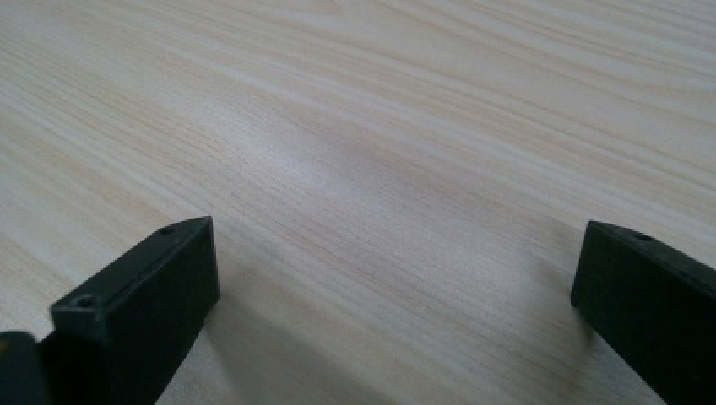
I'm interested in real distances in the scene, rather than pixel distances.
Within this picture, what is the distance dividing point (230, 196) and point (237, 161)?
13 millimetres

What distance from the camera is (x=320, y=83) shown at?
0.133m

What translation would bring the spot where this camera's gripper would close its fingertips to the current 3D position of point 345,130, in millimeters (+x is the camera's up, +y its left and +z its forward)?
(31, 13, 11)

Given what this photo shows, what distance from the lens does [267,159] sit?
11.8 cm

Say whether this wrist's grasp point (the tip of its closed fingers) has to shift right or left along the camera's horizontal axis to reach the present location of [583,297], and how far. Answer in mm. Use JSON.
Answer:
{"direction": "right", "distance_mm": 44}

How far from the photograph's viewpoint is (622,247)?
0.070 metres

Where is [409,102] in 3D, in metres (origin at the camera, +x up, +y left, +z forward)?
(0.035, -0.018, 0.129)

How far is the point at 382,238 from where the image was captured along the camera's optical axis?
4.15 inches

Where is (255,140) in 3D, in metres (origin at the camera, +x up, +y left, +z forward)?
(0.020, 0.034, 0.121)

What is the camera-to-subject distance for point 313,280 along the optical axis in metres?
0.100

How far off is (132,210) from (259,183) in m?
0.038

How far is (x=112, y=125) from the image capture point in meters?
0.125

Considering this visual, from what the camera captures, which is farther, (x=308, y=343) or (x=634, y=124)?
(x=634, y=124)

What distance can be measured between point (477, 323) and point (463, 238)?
23 millimetres

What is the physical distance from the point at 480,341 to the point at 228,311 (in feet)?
0.214

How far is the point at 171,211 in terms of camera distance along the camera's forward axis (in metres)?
0.110

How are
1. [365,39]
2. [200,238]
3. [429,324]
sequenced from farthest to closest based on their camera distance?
[365,39] → [429,324] → [200,238]

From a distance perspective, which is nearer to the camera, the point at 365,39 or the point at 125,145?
the point at 125,145

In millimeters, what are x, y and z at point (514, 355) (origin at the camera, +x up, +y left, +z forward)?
(-38, -39, 91)

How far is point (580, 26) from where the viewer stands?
14.7 cm

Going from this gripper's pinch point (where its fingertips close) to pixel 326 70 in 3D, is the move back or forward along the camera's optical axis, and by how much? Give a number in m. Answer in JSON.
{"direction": "forward", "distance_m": 0.024}

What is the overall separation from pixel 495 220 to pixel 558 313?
29mm

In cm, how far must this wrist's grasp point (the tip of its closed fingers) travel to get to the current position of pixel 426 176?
2.0

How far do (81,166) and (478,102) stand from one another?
0.134 meters

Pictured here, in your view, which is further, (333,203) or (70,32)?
(70,32)

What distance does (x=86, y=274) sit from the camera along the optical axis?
3.95 inches

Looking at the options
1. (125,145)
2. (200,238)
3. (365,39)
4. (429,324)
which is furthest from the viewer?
(365,39)
